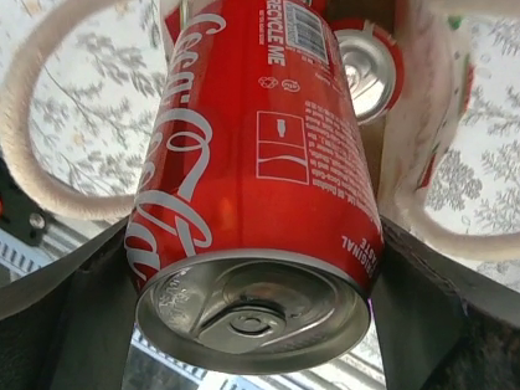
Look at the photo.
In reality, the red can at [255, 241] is 5.9 cm wide.
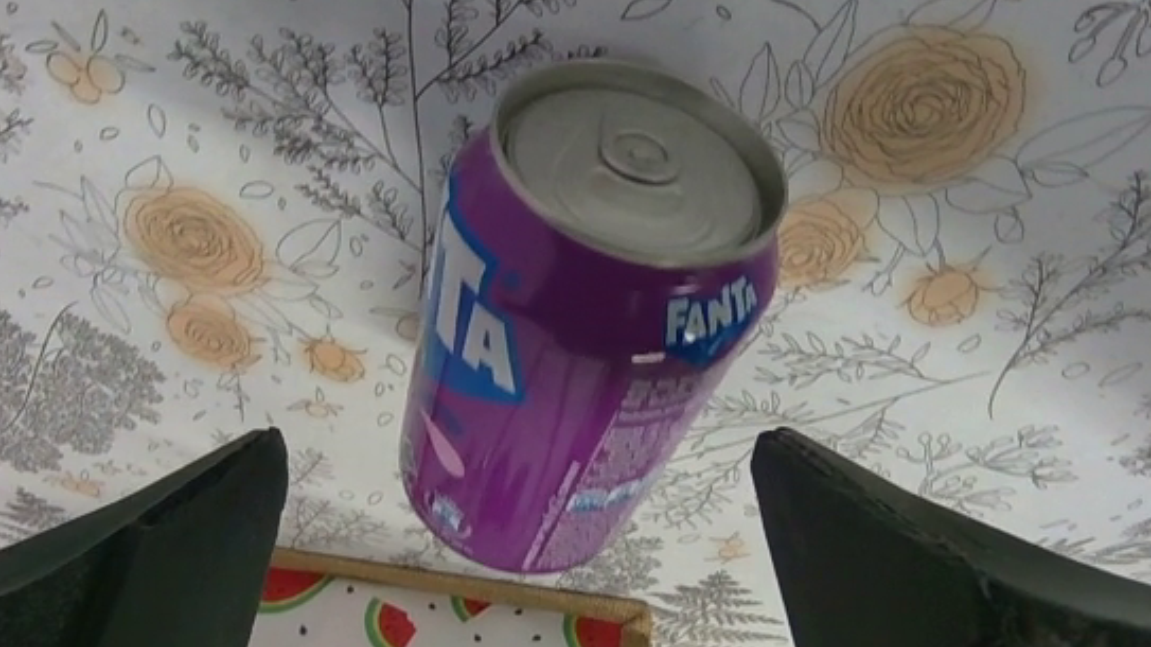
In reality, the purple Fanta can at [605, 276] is 5.9 cm wide.
